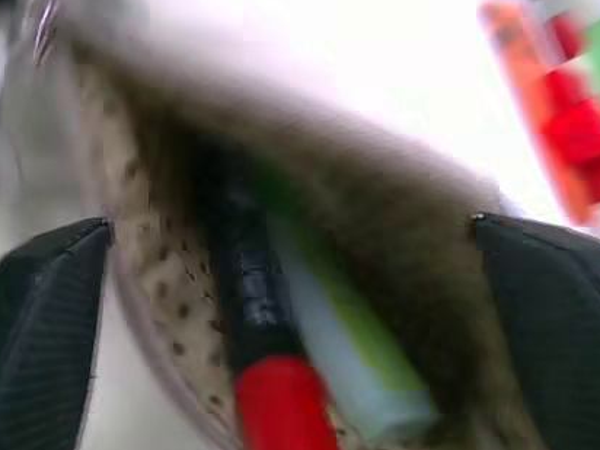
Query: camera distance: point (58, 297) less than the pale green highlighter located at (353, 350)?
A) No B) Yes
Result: B
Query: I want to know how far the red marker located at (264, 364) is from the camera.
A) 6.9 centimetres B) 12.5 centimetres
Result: B
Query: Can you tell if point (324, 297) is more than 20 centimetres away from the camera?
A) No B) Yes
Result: A
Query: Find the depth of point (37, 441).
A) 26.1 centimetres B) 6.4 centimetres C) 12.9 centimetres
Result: B
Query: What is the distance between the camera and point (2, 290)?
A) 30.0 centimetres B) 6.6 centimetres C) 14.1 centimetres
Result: B
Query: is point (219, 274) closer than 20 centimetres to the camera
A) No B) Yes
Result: B
